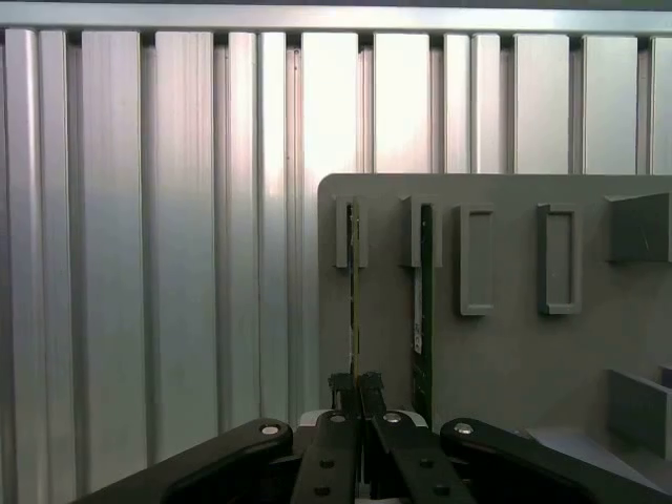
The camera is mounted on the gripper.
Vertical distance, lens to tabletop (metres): 0.230
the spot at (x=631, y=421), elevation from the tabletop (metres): 0.023
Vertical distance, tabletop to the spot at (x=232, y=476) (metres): 0.142
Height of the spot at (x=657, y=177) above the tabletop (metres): 0.000
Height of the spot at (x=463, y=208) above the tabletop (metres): 0.019
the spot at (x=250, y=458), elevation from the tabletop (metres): 0.140
